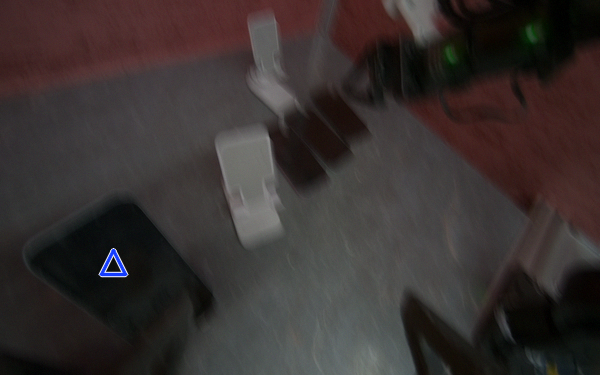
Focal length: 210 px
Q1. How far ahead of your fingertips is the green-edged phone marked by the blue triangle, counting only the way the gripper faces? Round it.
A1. ~0.06m.

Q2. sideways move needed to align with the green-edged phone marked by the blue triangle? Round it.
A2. 0.15m to the left.

